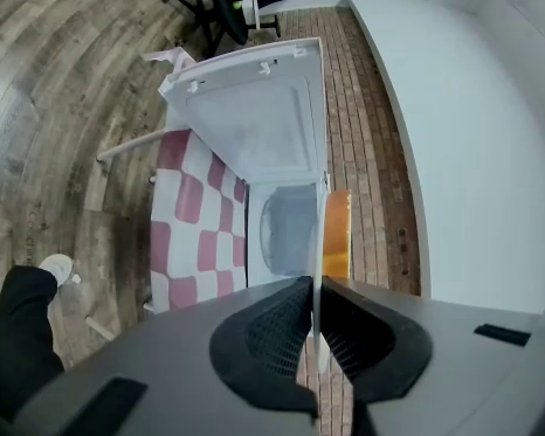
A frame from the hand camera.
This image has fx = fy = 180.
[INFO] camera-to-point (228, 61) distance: 18.3 cm
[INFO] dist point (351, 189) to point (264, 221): 48.4 cm
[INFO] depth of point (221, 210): 43.5 cm
